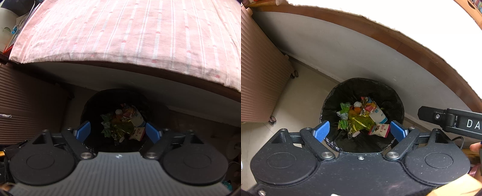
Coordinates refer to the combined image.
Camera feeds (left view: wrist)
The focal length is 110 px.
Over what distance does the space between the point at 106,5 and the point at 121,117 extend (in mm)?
463

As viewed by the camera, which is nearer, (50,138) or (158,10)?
(50,138)

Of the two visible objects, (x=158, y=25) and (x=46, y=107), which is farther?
(x=46, y=107)

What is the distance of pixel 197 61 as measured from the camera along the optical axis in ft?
0.356

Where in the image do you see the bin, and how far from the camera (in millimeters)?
[90, 108], 462 millimeters

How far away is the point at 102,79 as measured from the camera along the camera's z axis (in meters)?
0.454

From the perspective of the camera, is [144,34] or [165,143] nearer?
[165,143]

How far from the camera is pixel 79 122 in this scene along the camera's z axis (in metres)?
0.868

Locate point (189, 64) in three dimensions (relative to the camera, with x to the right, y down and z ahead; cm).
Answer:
(8.4, -3.8, 11.2)

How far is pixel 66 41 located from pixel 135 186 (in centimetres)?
23.1

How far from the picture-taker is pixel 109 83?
482 mm

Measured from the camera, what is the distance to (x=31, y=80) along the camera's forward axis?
0.526m

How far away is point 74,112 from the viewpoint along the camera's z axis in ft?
2.934

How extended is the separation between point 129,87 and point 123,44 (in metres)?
0.304

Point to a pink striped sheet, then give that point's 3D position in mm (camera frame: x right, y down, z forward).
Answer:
(128, 34), at (12, -88, 142)

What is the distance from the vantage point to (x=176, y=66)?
0.388 feet

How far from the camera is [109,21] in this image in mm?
158

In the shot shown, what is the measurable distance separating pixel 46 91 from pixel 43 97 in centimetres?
4.6

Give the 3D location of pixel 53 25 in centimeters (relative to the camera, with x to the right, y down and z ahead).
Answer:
(-17.9, -19.2, 21.8)
